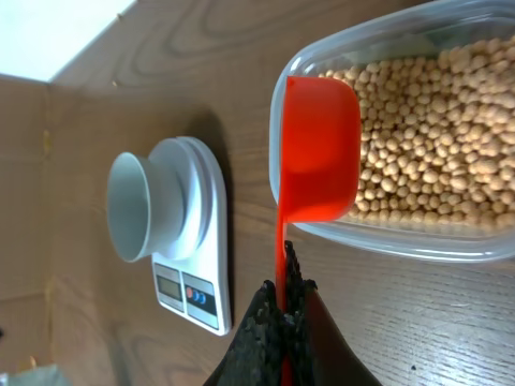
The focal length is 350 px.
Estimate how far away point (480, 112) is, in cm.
17.5
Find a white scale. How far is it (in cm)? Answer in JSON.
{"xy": [189, 266], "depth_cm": 40.6}
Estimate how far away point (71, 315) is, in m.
0.844
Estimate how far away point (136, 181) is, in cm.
42.3
